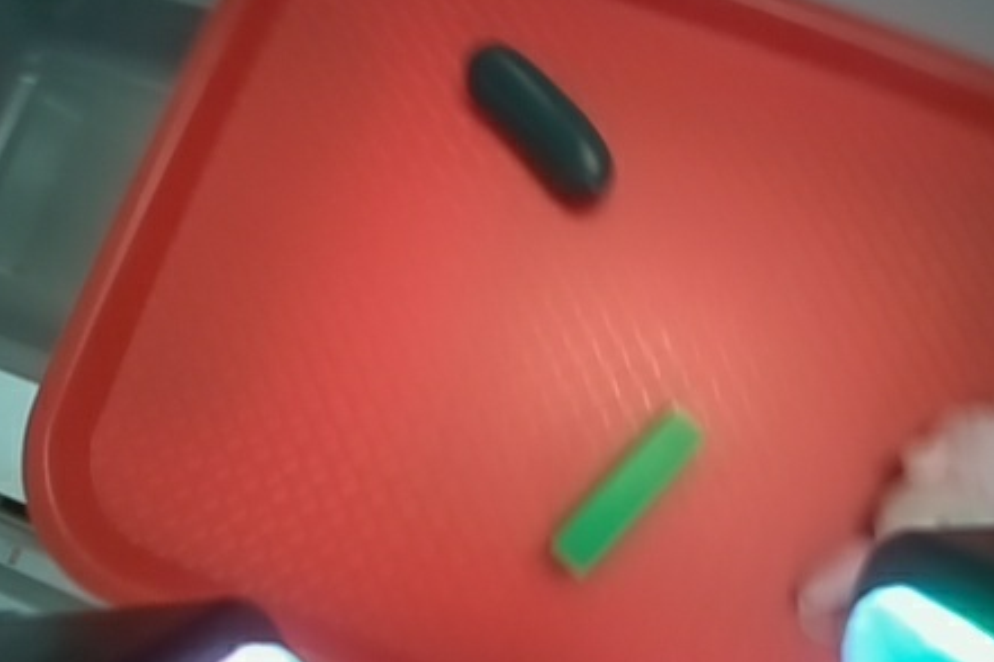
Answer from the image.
### Does the pickle measure wider than 6.8cm across?
(a) No (b) Yes
a

### Work out how far the pickle is from the camera's viewpoint.
(a) 16.6cm (b) 72.8cm (c) 27.1cm (d) 44.5cm
c

### Range to the light green rectangular block?
(a) 24.9cm (b) 8.9cm (c) 14.9cm
a

### How far is the pink plush animal from where the picture was taken?
(a) 12.3cm (b) 25.4cm
b

### From this vantage point, how far off is the tray?
(a) 16.2cm (b) 27.1cm
b

